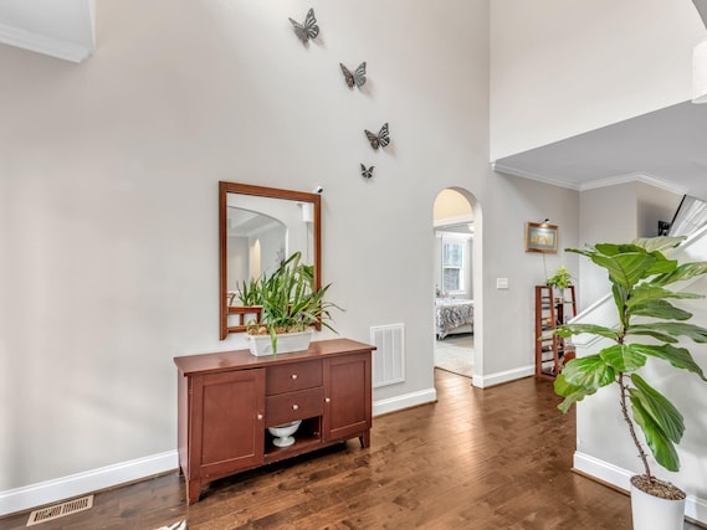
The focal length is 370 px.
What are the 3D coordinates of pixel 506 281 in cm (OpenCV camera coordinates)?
(180, 19, 442)

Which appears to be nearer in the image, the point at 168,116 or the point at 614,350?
the point at 614,350

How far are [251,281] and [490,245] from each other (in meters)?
2.81

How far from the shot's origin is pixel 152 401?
2323 mm

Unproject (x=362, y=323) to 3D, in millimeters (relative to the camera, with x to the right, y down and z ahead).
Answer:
(70, 519, 3272)

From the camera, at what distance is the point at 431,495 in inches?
85.1

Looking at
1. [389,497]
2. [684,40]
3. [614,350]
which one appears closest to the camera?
[614,350]

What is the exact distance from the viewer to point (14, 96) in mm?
1955

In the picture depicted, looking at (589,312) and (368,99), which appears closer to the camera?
(589,312)

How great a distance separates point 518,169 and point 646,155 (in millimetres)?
1187

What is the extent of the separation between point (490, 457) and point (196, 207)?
2688 millimetres

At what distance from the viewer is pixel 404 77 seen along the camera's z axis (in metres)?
3.57

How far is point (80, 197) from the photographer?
2119mm

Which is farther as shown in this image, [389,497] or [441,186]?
[441,186]

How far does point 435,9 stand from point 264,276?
330 cm

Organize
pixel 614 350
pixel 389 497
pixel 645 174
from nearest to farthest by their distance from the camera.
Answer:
1. pixel 614 350
2. pixel 389 497
3. pixel 645 174

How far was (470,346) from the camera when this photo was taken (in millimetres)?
6308

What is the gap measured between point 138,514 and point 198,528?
383 mm

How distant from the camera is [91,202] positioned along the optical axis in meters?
2.15

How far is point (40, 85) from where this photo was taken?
202cm

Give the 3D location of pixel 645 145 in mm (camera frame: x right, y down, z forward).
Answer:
(2785, -1142, 3643)

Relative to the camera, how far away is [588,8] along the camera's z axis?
3.33 metres

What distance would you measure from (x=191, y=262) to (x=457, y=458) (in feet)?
7.51
